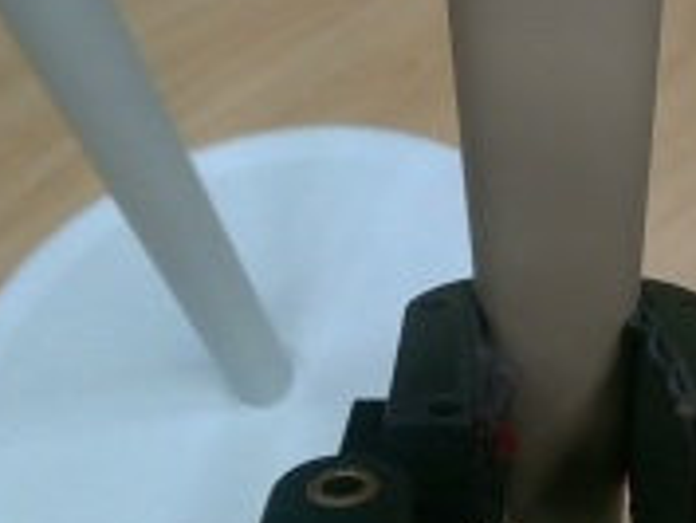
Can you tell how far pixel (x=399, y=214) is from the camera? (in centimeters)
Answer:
29.2 centimeters
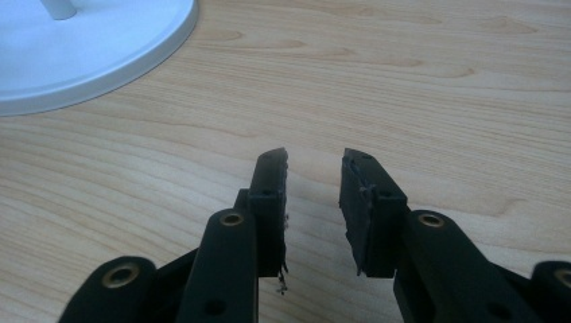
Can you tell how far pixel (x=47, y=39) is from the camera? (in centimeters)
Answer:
21.7 centimeters
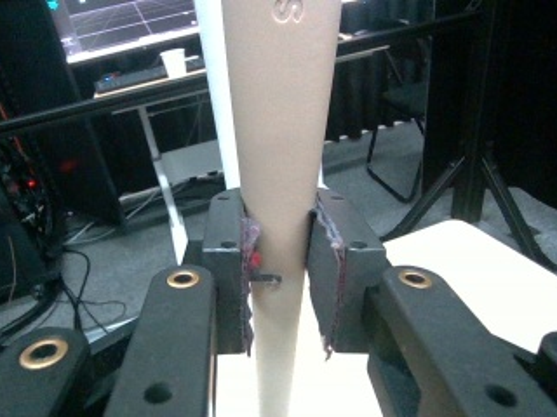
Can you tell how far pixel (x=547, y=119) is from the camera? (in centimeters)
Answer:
140.6 centimeters
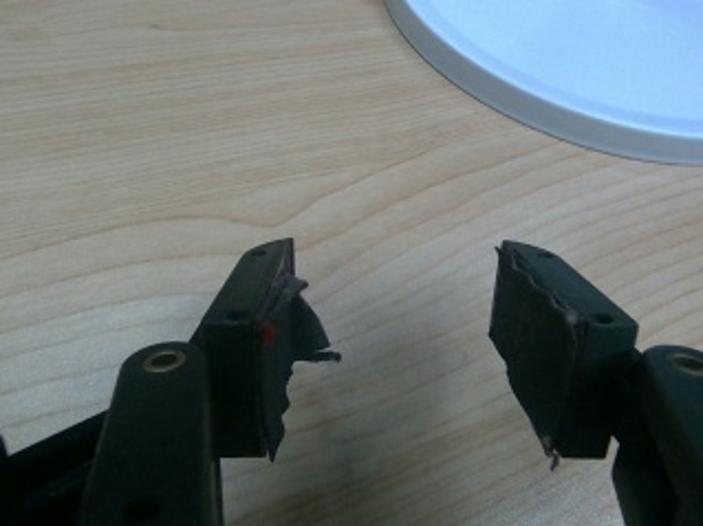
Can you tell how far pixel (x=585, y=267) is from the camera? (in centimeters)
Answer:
14.7 centimeters
